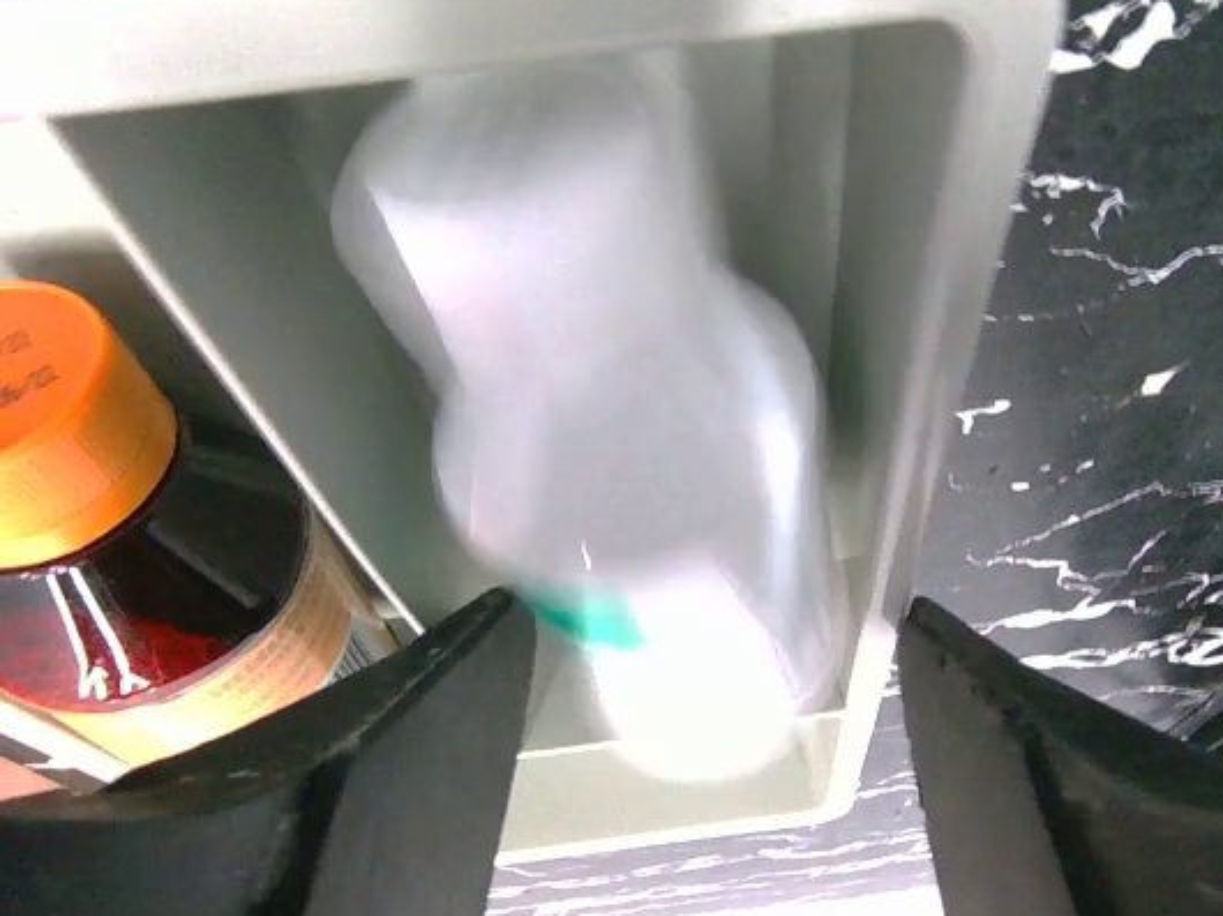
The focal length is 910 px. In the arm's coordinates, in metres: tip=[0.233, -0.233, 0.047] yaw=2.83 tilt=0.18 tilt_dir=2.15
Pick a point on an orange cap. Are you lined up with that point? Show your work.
Orange cap: pixel (88, 430)
Where the gripper would land: (710, 603)
Gap right in the picture ≈ -0.064 m
Gap up in the picture ≈ 0.062 m
Picture right, in the arm's axes = (cos(yaw), sin(yaw)) = (cos(2.83), sin(2.83)) = (-0.952, 0.307)
Picture up, in the arm's axes = (-sin(yaw), cos(yaw)) = (-0.307, -0.952)
Move = gap right × picture right + gap up × picture up = -0.064 × (-0.952, 0.307) + 0.062 × (-0.307, -0.952) = (0.042, -0.079) m
Goal = tip + move = (0.233, -0.233) + (0.042, -0.079) = (0.275, -0.312) m
Length of the move = √(0.042² + (-0.079)²) = 0.089 m
Lined up (within 0.02 m)? 0.089 ≥ 0.02, so no
